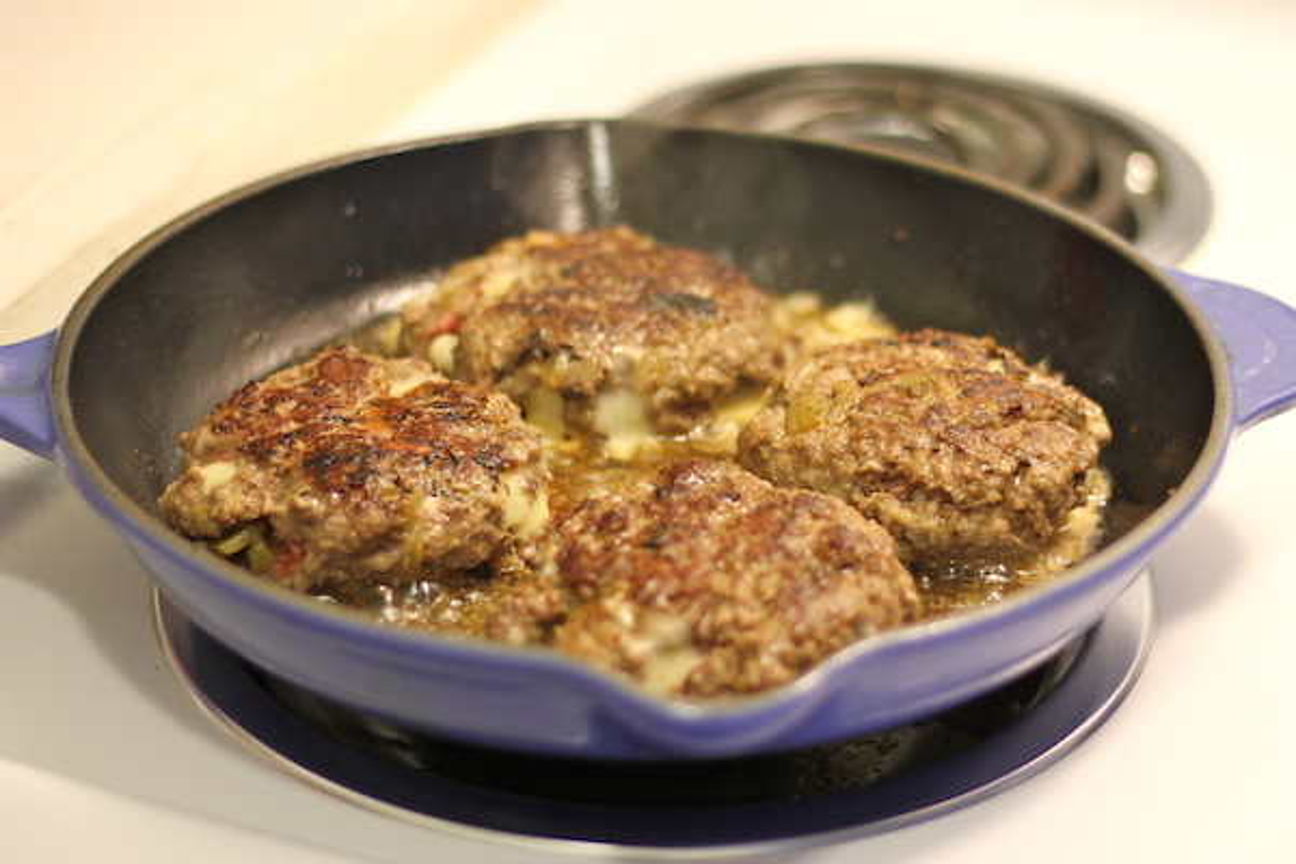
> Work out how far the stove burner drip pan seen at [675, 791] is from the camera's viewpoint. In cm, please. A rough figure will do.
Maybe 40 cm.
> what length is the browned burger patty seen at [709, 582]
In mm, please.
81 mm end to end.
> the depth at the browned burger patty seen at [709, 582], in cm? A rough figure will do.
About 39 cm from the camera.
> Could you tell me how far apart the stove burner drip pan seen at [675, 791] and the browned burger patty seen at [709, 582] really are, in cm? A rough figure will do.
About 4 cm.
